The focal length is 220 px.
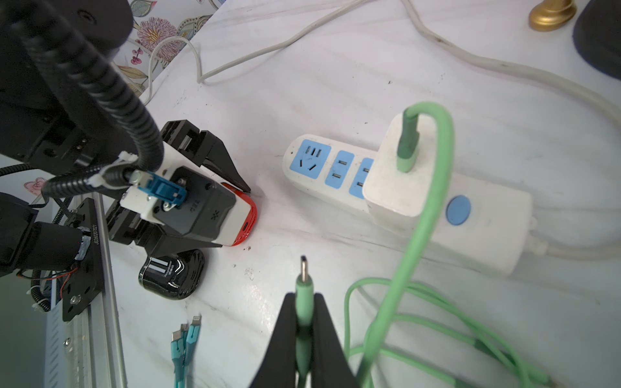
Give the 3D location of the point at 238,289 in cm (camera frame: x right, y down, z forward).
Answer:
(-6.6, 9.9, 22.2)

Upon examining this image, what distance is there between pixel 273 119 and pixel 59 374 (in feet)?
1.364

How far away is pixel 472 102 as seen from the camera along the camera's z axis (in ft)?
0.636

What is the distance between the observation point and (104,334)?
0.278 m

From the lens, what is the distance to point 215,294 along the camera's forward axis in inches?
9.06

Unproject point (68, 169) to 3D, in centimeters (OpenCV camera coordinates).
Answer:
(-14.8, -0.9, 13.7)

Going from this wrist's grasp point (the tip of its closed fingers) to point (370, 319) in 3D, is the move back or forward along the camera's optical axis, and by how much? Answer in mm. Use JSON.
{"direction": "forward", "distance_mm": 71}

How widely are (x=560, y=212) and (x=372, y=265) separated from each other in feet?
0.419

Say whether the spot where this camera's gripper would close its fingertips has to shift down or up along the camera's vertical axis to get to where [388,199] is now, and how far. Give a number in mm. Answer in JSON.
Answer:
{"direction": "up", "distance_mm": 44}

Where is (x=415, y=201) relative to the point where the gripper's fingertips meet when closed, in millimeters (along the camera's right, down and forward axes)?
(54, -43, 11)

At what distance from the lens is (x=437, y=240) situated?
0.144 m

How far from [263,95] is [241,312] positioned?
263 mm

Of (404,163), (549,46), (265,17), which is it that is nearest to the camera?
(404,163)

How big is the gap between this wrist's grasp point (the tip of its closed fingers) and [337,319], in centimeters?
9.9

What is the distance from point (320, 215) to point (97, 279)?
340 millimetres

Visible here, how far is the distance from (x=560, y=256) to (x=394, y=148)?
0.121 meters

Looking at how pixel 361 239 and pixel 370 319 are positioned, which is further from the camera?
pixel 361 239

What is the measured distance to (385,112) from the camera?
22.6cm

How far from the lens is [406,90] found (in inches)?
8.86

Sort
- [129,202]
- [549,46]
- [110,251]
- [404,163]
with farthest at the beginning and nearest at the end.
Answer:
[110,251], [549,46], [129,202], [404,163]

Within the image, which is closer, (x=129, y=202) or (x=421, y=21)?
(x=129, y=202)

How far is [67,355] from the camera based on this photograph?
28.7 centimetres

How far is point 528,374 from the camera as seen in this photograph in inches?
4.90

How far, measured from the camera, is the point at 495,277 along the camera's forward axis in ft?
0.475

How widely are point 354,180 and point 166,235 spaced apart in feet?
0.521

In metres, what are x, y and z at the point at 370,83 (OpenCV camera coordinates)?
(0.077, -0.109, 0.247)

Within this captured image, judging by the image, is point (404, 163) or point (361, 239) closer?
point (404, 163)
